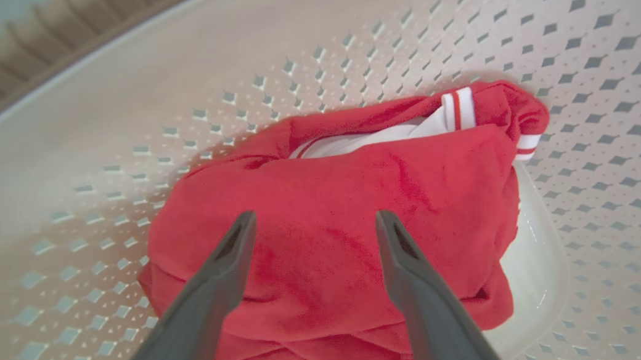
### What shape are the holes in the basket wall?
They are small diamond-shaped holes.

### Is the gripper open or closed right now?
Open, fingers apart

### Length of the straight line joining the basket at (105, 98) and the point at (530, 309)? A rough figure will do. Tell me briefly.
approx 26 cm

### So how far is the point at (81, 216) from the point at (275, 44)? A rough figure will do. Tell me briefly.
About 11 cm.

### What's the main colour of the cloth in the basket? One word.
Red

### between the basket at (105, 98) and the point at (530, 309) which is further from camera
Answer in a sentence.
It's the point at (530, 309).

